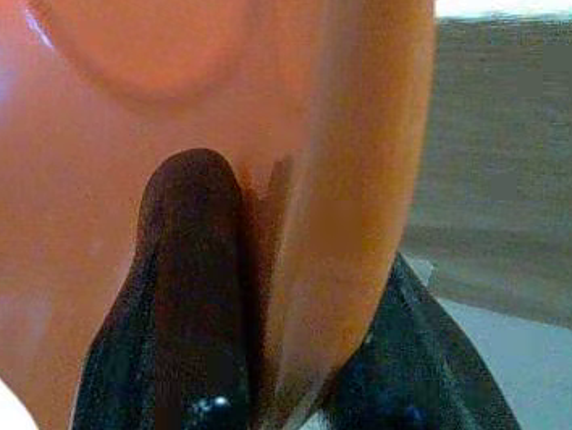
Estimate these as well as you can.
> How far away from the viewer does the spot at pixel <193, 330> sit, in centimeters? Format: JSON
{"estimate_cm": 6.1}
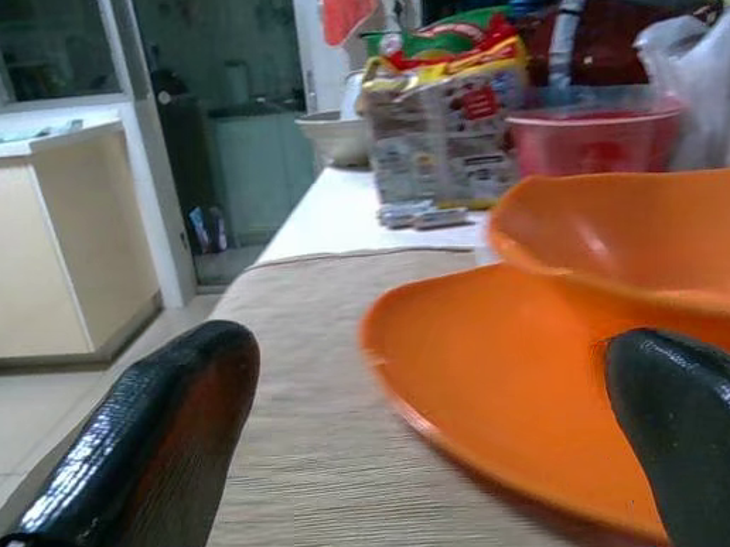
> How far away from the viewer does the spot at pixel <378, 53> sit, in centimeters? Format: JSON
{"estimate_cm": 62.0}
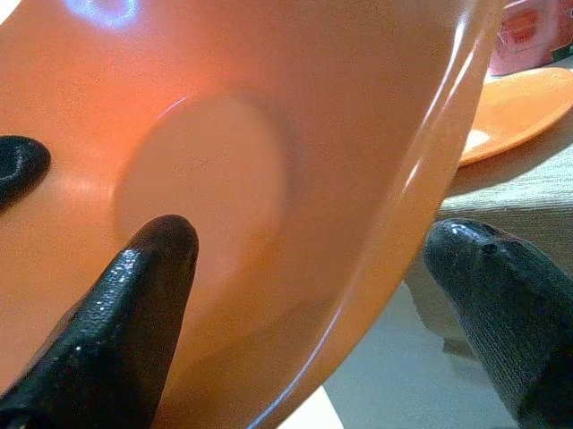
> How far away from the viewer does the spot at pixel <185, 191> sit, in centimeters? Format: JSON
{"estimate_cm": 16.0}
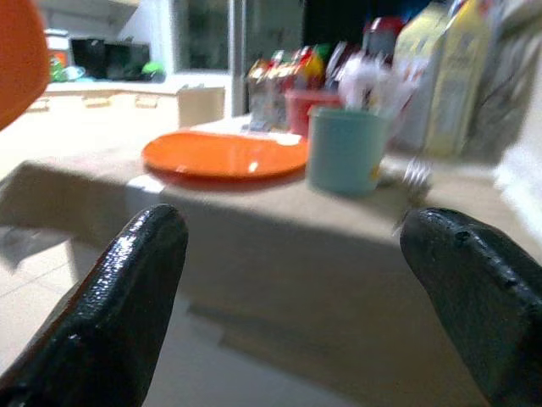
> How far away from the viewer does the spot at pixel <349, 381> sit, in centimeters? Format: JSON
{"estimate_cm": 34.2}
